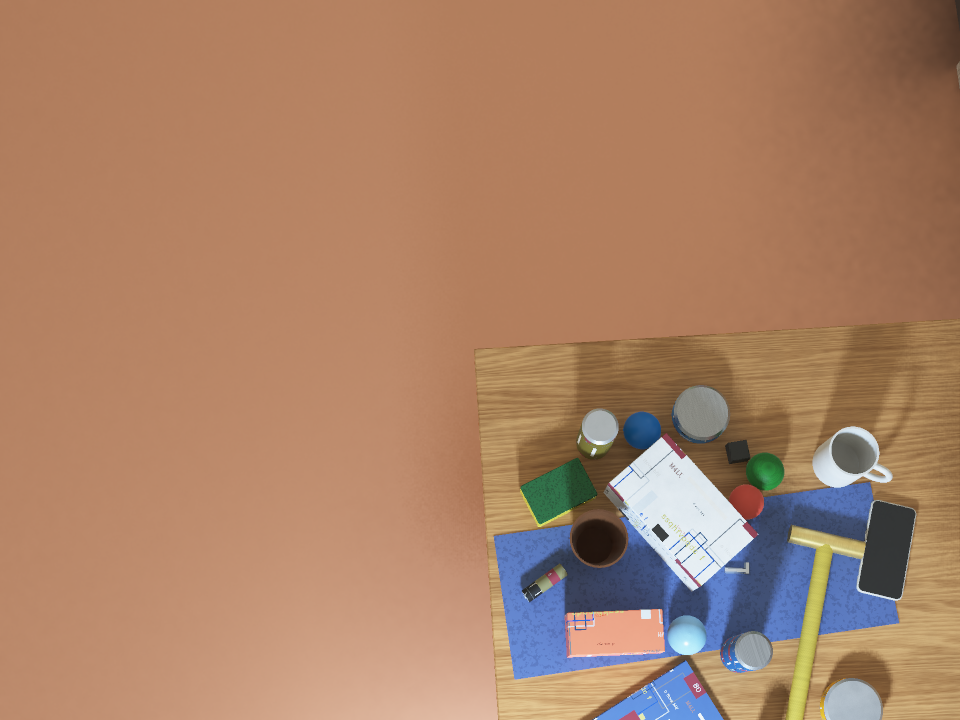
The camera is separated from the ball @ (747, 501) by 215 cm.
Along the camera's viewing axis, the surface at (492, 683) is 297 cm out.
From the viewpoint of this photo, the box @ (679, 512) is 211 cm away.
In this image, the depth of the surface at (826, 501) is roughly 221 cm.
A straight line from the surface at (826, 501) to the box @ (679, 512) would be 25 cm long.
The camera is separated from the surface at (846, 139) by 325 cm.
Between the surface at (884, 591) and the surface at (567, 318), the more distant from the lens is the surface at (567, 318).
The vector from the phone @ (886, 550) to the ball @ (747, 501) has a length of 23 cm.
